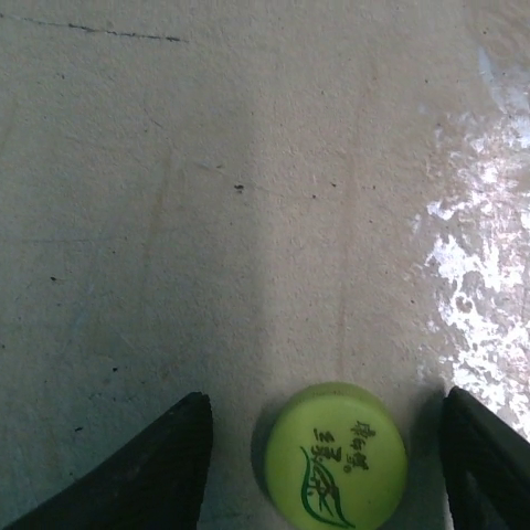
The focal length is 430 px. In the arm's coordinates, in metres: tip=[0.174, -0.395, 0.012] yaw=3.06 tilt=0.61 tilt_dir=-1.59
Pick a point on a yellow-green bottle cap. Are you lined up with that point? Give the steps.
Yellow-green bottle cap: at (336, 453)
Going straight down, the gripper lands at: (325, 415)
Gap right in the image ≈ 0.002 m
Gap up in the image ≈ -0.006 m
Image right, in the arm's axes = (cos(yaw), sin(yaw)) = (cos(3.06), sin(3.06)) = (-0.997, 0.082)
Image up, in the arm's axes = (-sin(yaw), cos(yaw)) = (-0.082, -0.997)
Move = gap right * image right + gap up * image up = 0.002 * (-0.997, 0.082) + (-0.006) * (-0.082, -0.997) = (-0.002, 0.006) m
Goal = tip + move = (0.174, -0.395) + (-0.002, 0.006) = (0.172, -0.389) m
Distance to move = sqrt((-0.002)^2 + 0.006^2) = 0.006 m
Lined up (within 0.02 m)? 0.006 < 0.02, so yes
